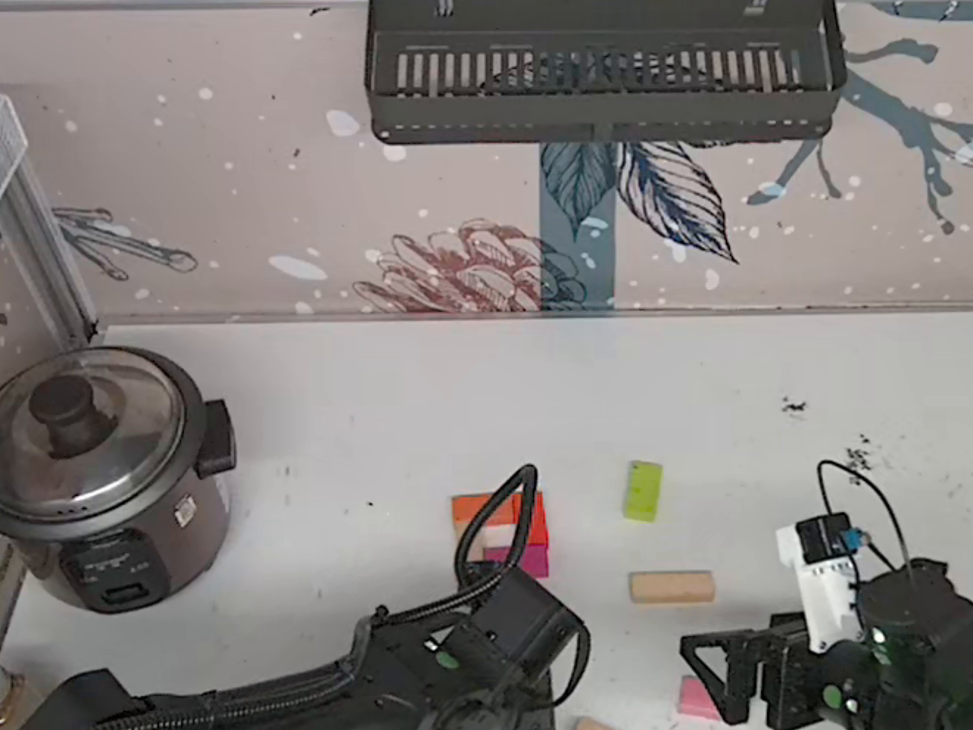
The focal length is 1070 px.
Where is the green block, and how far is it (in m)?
(644, 482), 1.090 m
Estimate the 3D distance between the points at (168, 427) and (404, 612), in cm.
31.7
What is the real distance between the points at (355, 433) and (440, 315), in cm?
20.6
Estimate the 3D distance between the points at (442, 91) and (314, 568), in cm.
46.1
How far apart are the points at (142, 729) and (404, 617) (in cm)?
24.1
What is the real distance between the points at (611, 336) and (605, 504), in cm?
27.3
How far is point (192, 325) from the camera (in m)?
1.243
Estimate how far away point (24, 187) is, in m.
1.122
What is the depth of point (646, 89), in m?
1.072
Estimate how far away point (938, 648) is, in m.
0.619
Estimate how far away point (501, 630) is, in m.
0.708
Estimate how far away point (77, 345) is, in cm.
127.1
